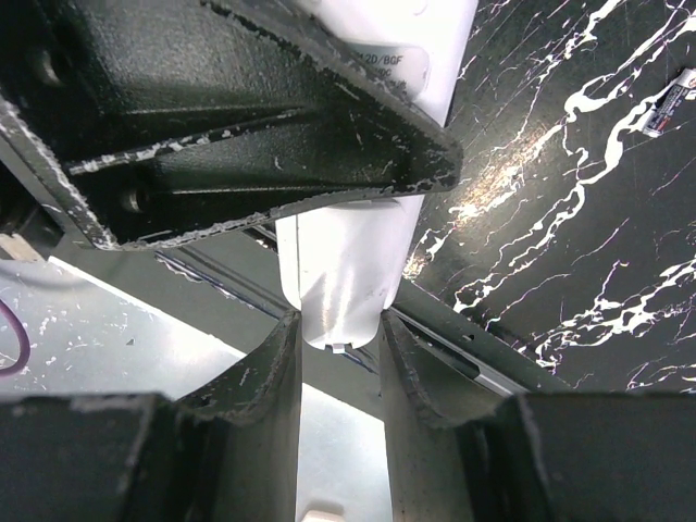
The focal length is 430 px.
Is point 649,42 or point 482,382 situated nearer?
point 482,382

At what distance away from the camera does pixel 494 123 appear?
28.9 centimetres

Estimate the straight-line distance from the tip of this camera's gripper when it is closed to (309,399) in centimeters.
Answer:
33.2

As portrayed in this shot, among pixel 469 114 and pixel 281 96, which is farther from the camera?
pixel 469 114

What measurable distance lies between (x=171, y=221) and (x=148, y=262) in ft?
0.962

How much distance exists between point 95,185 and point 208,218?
2.3 centimetres

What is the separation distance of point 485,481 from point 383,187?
6.3 centimetres

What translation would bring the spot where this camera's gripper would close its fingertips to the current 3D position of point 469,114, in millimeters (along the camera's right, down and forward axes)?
(81, -121, 137)

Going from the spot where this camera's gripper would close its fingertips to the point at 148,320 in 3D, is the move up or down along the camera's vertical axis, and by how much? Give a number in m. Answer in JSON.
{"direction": "down", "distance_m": 0.032}

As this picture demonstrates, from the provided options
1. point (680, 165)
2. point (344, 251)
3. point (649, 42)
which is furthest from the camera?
point (680, 165)

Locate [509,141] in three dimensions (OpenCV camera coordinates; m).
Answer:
(0.110, -0.086, 0.296)

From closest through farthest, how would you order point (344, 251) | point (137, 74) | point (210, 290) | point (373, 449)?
point (137, 74) < point (344, 251) < point (210, 290) < point (373, 449)

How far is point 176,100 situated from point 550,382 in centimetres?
45.0

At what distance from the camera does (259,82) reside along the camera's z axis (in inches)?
3.12

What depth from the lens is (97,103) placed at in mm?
82

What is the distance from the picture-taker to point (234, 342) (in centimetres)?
40.8

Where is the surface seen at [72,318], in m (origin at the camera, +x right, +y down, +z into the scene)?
(-0.265, 0.050, 0.399)

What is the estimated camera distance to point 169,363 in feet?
1.408

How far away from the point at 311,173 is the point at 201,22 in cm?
3.6

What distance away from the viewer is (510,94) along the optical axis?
27.8 cm

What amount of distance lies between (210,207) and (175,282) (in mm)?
299

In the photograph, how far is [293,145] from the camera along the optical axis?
9.0cm

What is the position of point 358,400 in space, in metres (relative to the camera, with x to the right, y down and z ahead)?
(0.006, 0.143, 0.451)

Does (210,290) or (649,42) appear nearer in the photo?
(649,42)

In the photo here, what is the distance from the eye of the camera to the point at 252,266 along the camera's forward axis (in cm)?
36.2

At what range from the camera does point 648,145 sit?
0.963 ft

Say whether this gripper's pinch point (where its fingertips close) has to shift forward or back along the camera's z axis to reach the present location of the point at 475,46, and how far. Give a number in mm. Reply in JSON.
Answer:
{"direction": "forward", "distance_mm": 114}
